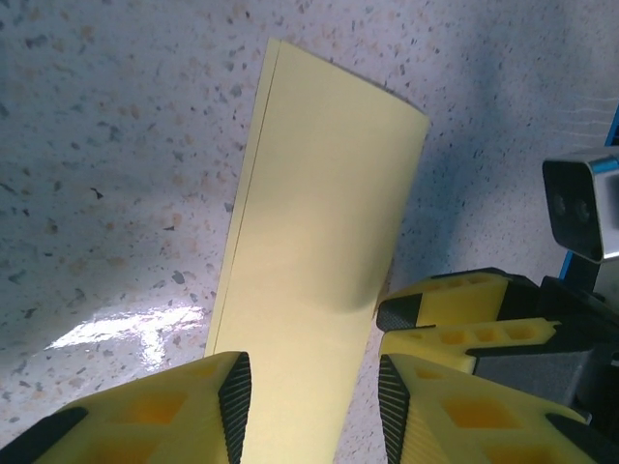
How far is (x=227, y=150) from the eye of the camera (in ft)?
0.372

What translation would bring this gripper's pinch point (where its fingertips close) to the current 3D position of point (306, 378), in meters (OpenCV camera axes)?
(-0.003, 0.034, 0.081)

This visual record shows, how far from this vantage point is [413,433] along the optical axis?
6.5 cm

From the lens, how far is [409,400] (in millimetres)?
66

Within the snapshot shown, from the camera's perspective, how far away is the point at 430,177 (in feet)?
0.663

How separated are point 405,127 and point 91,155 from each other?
13.2 centimetres

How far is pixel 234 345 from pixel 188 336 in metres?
0.021

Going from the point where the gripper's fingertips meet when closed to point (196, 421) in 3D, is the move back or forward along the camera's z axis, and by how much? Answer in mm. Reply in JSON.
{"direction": "back", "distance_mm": 34}

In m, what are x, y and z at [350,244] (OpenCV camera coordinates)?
(0.018, 0.006, 0.169)

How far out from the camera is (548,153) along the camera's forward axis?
33.8 centimetres

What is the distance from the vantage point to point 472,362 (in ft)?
0.419

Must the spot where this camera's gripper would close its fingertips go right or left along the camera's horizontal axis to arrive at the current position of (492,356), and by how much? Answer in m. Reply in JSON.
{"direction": "right", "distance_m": 0.061}

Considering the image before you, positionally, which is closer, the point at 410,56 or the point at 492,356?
the point at 492,356

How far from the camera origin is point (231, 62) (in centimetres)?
10.6

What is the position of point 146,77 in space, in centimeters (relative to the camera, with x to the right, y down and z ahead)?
(-4.0, -3.8, 9.2)

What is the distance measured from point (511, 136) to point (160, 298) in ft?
0.847

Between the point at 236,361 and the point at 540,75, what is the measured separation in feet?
0.983

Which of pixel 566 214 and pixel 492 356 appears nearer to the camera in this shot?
pixel 492 356

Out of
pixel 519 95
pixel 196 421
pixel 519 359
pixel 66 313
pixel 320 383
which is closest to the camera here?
pixel 196 421

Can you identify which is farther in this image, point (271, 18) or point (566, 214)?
point (566, 214)

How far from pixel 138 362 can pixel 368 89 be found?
127 millimetres

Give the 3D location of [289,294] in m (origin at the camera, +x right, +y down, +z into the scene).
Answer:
(-0.008, 0.025, 0.151)

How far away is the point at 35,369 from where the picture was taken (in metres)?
0.093

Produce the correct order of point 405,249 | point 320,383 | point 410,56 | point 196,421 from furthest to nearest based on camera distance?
point 405,249 → point 320,383 → point 410,56 → point 196,421

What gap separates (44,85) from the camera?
0.259ft

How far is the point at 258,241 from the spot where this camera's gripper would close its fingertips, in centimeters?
5.3

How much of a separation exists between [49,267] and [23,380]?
3.0 cm
